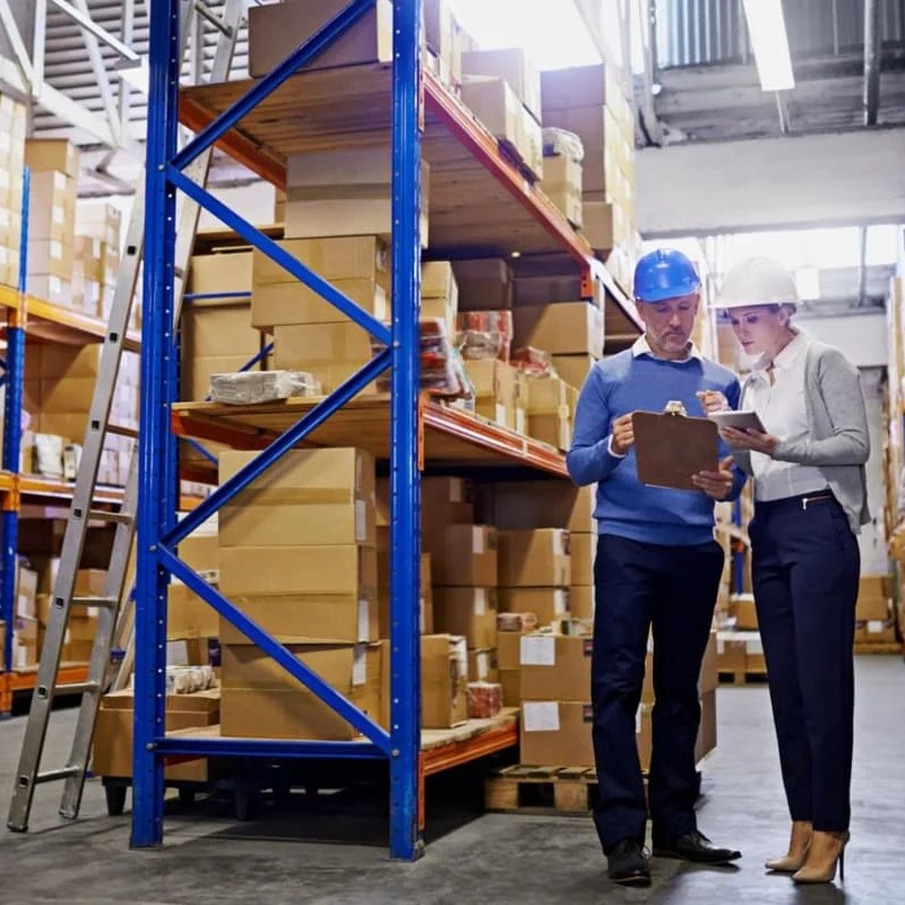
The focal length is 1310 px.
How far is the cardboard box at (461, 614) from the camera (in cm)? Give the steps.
Endpoints: (434, 618), (496, 618)
Physical span ≈ 28.4 cm
Span in the image = 496 - 434 = 62 px
Depth = focal length · physical span / span in the image = 1310 · 28.4 / 62 = 600.1 cm
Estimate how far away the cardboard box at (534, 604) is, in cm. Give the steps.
Endpoints: (498, 606), (569, 605)
Physical span ≈ 35.0 cm
Span in the image = √((569 - 498)² + (606 - 605)²) = 71 px
Depth = focal length · physical span / span in the image = 1310 · 35.0 / 71 = 645.8 cm
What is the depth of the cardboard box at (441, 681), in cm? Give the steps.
Endpoints: (444, 633), (444, 728)
Physical span ≈ 38.5 cm
Span in the image = 728 - 633 = 95 px
Depth = focal length · physical span / span in the image = 1310 · 38.5 / 95 = 530.9 cm
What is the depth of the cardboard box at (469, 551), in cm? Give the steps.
Endpoints: (433, 555), (497, 555)
Physical span ≈ 29.2 cm
Span in the image = 497 - 433 = 64 px
Depth = focal length · physical span / span in the image = 1310 · 29.2 / 64 = 597.7 cm
